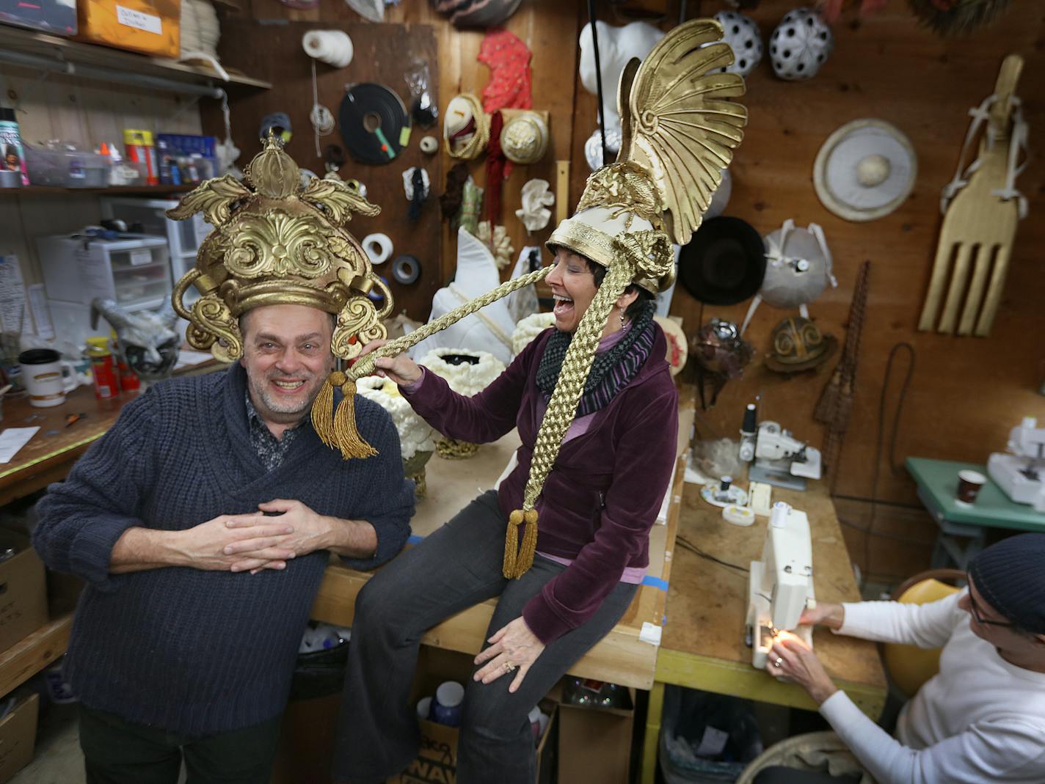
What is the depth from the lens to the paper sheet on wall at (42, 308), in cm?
277.5
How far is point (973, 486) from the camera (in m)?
2.514
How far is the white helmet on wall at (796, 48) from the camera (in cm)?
259.6
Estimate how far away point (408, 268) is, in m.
3.516
